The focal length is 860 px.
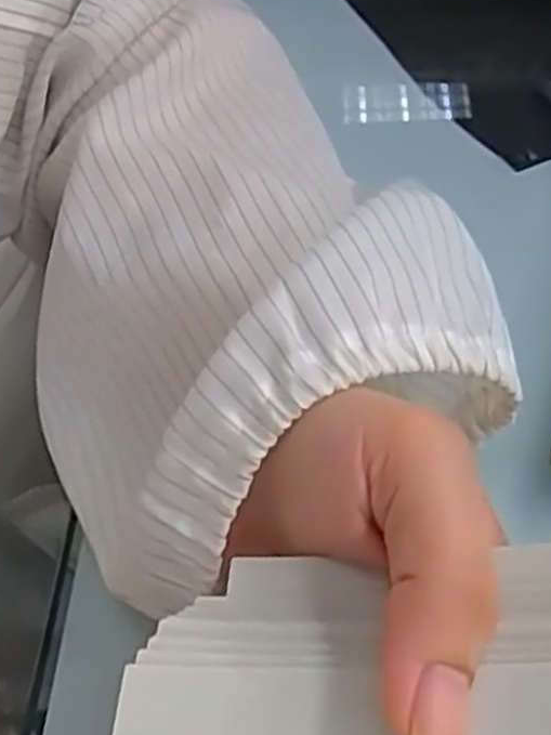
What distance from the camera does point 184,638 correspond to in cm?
19.1

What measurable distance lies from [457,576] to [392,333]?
6.3 cm

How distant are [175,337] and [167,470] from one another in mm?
49

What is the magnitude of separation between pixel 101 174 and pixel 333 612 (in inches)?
5.95

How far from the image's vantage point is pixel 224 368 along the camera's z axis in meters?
0.207

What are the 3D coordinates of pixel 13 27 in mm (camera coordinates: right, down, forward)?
(-89, -115, 281)

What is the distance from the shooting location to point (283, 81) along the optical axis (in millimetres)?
309

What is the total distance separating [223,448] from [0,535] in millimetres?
208

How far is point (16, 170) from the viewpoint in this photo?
0.323 meters

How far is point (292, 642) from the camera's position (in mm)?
186

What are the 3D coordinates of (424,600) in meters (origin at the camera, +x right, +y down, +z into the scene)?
(0.027, 0.041, 0.163)

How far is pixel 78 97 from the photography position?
0.302 meters

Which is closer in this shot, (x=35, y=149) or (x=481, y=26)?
(x=35, y=149)

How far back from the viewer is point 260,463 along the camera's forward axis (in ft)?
0.653

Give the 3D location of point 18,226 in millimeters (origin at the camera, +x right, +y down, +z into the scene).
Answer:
(-103, -58, 349)

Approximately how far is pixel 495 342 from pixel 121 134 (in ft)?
0.439

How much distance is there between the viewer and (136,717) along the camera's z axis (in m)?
0.184

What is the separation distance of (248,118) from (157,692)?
0.179 meters

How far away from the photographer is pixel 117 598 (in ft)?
0.852
